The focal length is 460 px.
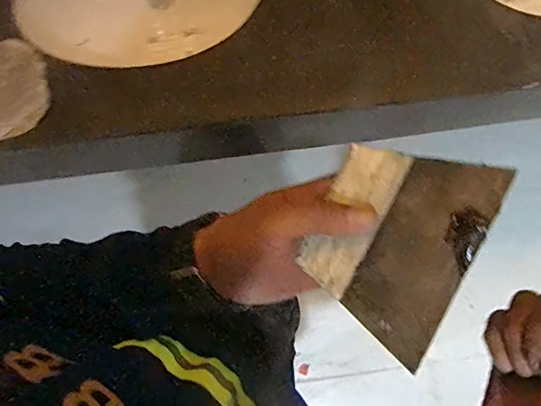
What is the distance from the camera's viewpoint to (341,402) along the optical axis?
1.41 m

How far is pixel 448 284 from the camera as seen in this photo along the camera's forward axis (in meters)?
0.23

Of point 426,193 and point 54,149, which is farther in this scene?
point 54,149

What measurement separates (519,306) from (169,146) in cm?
77.9

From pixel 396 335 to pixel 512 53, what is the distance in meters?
0.83

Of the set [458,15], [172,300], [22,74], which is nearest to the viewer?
[172,300]

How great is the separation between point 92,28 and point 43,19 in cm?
9.0

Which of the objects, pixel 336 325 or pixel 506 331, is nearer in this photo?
pixel 506 331

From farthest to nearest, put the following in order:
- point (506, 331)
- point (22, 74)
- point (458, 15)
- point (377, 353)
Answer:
point (377, 353)
point (458, 15)
point (22, 74)
point (506, 331)

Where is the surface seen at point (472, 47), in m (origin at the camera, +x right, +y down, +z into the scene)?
(0.402, -0.310, 0.883)

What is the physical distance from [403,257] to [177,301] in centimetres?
24.5

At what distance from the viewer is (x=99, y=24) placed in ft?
3.30

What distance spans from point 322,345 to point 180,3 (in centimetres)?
104.7

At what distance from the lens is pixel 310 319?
1.46m

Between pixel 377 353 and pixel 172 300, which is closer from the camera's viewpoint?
pixel 172 300

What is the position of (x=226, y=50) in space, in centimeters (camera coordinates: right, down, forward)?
(-7.9, -27.6, 83.4)

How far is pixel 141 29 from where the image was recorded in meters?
1.03

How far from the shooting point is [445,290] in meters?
0.23

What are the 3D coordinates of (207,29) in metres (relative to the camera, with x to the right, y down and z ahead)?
(-0.140, -0.387, 1.026)

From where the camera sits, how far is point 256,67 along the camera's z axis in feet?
2.87

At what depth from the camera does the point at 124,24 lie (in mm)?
1019

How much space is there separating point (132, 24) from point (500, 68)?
783 mm

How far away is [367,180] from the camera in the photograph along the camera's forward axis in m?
0.27
